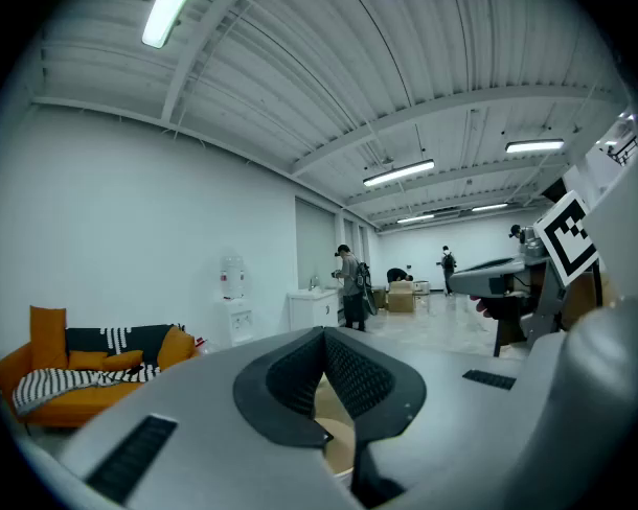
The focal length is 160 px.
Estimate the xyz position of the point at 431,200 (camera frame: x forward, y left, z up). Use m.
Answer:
(3.920, -3.337, 1.629)

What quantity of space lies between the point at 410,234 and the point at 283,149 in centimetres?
477.2

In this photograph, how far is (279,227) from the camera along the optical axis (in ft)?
7.774

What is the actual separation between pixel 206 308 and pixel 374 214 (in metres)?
5.048

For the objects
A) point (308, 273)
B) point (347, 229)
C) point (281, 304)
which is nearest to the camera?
point (281, 304)

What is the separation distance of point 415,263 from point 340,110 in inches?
194.90

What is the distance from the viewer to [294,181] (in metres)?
2.728

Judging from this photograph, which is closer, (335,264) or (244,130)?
(244,130)

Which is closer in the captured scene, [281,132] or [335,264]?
[281,132]

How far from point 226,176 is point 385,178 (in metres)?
2.356

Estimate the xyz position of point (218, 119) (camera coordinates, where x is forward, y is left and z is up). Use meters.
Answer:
(1.289, 1.179, 1.561)

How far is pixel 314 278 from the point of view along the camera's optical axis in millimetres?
2758

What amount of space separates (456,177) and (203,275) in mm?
4435

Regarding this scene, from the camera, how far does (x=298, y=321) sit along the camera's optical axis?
2.226 m

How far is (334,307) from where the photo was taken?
2.481m

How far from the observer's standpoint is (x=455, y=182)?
2.817m

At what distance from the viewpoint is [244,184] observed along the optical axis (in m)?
1.912

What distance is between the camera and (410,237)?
493.5 centimetres

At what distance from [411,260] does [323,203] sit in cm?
364.4

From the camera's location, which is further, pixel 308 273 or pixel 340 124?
pixel 308 273

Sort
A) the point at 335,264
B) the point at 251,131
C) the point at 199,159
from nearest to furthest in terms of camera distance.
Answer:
the point at 199,159, the point at 251,131, the point at 335,264

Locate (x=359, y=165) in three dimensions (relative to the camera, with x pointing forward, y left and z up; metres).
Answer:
(2.500, -0.707, 1.583)

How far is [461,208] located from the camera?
3.928 metres
